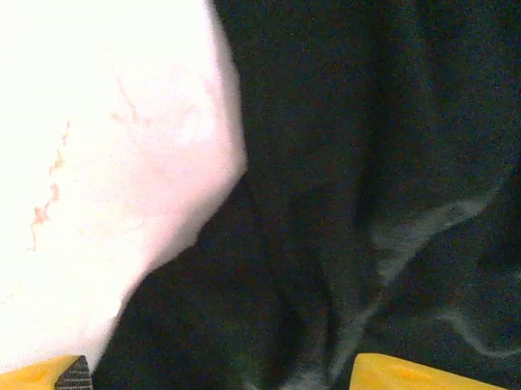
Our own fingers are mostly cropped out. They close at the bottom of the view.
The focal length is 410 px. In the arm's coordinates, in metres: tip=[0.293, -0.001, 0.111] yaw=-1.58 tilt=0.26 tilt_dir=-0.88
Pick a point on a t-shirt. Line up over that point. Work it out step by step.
T-shirt: at (379, 183)
Going straight down, the gripper lands at: (178, 247)
Offset right in the image ≈ 0.079 m
Offset up in the image ≈ 0.029 m
Image right, in the arm's axes = (cos(yaw), sin(yaw)) = (cos(-1.58), sin(-1.58)) = (-0.009, -1.000)
Image up, in the arm's axes = (-sin(yaw), cos(yaw)) = (1.000, -0.009)
Move = offset right × image right + offset up × image up = 0.079 × (-0.009, -1.000) + 0.029 × (1.000, -0.009) = (0.028, -0.079) m
Target = tip + move = (0.293, -0.001) + (0.028, -0.079) = (0.321, -0.080) m
Distance to move = √(0.028² + (-0.079)²) = 0.084 m
Lined up to begin with (within 0.02 m)? 0.084 ≥ 0.02, so no
